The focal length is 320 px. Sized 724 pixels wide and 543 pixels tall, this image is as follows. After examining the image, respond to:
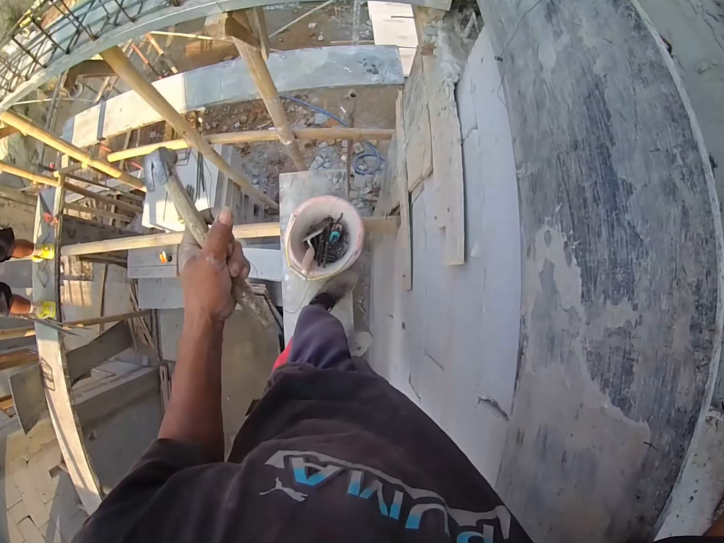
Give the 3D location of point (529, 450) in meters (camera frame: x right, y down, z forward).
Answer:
(0.176, 0.185, 0.260)

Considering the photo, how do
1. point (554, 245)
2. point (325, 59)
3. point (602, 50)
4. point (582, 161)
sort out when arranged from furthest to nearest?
1. point (325, 59)
2. point (554, 245)
3. point (582, 161)
4. point (602, 50)

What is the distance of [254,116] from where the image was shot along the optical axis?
313.0 centimetres

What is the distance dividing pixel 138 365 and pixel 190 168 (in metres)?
2.062

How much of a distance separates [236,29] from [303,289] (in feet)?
3.227

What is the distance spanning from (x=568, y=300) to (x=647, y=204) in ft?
0.384

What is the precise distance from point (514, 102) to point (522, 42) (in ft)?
0.258

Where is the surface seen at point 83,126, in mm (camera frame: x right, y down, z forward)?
(-1809, -959, 1309)

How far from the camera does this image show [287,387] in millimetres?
441

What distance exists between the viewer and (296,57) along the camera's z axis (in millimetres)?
1386

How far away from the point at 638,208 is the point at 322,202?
1.080 m

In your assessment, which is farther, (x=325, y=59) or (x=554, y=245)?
(x=325, y=59)

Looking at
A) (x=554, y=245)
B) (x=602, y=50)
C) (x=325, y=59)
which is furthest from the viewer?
(x=325, y=59)

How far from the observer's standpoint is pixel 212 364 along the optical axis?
13.04 inches

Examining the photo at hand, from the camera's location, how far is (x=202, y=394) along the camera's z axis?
31.1 centimetres

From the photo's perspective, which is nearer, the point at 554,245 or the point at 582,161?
the point at 582,161

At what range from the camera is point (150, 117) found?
4.737 feet

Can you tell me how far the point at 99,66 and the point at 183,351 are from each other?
3.475 feet

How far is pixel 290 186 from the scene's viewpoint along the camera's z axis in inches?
51.63

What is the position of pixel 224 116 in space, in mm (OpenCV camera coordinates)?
(-1520, -1733, 3020)

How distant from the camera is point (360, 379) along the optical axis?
1.512 feet

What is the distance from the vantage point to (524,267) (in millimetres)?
320
